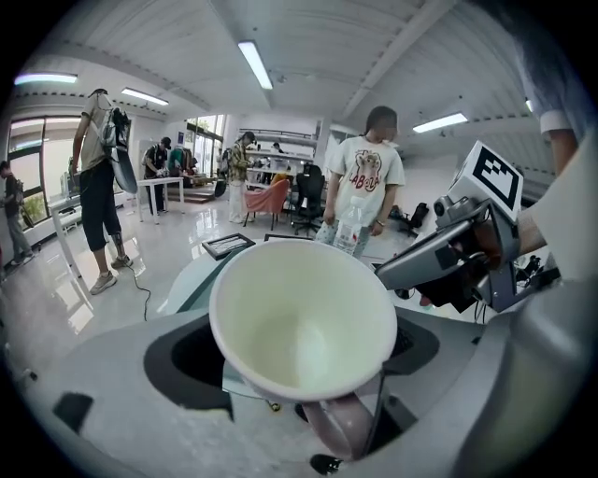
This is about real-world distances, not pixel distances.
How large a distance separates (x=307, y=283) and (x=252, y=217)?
2.85 metres

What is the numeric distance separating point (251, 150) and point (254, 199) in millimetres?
1659

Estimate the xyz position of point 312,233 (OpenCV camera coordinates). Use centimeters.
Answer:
(22.3, -8.0, 242.7)

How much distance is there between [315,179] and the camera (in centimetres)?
199.8

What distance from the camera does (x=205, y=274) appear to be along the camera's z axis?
31.2 cm

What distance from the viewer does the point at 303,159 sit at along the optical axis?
10.088 feet

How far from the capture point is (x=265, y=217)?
2.87m

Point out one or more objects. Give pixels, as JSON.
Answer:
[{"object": "cup", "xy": [305, 322]}]

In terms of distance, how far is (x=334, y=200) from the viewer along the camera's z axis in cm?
98.6

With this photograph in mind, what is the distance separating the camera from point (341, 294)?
0.10 meters

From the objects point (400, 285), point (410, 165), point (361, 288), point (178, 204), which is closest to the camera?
point (361, 288)

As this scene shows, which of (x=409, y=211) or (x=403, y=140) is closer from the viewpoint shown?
(x=403, y=140)

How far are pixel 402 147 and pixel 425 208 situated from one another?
204.4 cm

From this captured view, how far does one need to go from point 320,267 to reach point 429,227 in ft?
16.29

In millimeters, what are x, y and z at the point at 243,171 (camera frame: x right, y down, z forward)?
(-906, -1086, 2066)

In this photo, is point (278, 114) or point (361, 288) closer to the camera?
point (361, 288)

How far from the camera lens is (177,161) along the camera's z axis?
11.116 ft

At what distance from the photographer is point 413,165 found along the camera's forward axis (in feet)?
12.11
